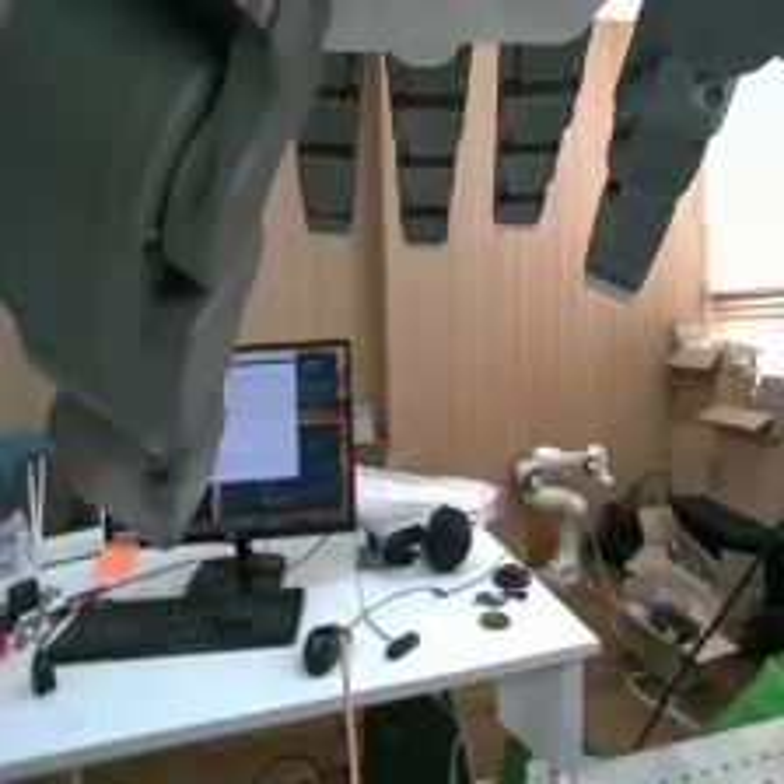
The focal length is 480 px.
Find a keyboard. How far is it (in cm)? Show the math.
Pixel: (152, 628)
Edges: (60, 635), (297, 617)
Size in the image = sqrt((297 - 60)^2 + (635 - 617)^2) = 238 px
True size: about 43.3 cm
Depth = focal length * true size / size in the image = 480 * 43.3 / 238 = 87.3 cm
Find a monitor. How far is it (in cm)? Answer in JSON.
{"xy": [285, 463], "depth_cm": 105.6}
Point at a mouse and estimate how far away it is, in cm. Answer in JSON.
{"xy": [323, 649], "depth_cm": 77.8}
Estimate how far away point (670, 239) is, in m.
3.02
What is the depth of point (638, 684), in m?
2.07
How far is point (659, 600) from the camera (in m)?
2.06
